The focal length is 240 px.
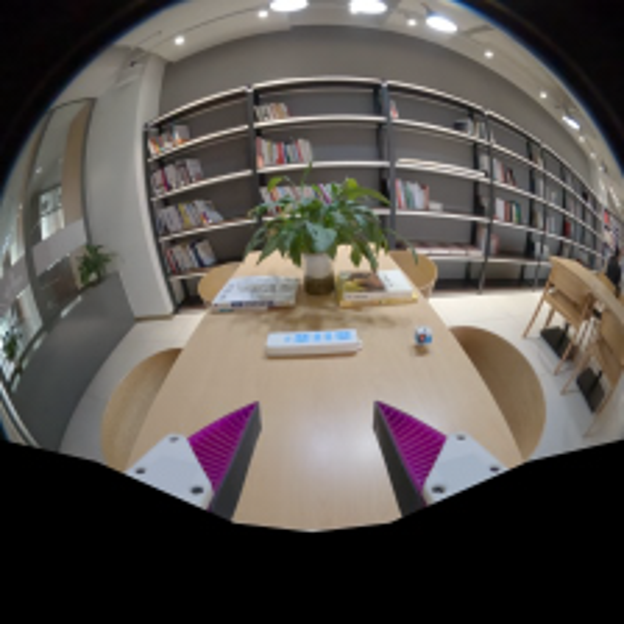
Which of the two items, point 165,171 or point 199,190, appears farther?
point 199,190

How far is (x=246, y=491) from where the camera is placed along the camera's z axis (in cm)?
26.9

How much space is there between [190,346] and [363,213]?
54.4 centimetres

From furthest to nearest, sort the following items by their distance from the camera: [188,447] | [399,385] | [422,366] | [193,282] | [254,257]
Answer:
[193,282] > [254,257] > [422,366] > [399,385] > [188,447]

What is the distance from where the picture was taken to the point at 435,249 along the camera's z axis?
78.79 inches

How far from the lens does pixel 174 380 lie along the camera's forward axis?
1.533 ft

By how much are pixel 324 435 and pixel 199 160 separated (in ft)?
8.01

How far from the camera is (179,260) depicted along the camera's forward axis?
7.048 ft

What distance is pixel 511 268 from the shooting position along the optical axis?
2301 millimetres

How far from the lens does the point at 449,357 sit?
0.46 m

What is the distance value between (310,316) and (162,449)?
579mm

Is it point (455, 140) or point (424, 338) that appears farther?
point (455, 140)

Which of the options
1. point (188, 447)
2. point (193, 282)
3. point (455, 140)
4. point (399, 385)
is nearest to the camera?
point (188, 447)

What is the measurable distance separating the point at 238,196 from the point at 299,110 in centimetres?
101.1

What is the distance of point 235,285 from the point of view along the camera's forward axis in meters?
0.79

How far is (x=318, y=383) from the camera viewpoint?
0.45 m

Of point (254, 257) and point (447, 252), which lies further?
point (447, 252)

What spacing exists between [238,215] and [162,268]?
3.007ft

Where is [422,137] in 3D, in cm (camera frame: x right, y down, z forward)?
(103.7, -164.3, 168.0)

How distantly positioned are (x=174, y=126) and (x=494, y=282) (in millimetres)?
3776

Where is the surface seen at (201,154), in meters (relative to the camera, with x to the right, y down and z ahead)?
(-1.048, -1.484, 1.769)

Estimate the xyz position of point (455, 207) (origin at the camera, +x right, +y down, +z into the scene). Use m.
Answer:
(1.462, -1.062, 2.011)

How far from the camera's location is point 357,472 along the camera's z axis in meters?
0.29
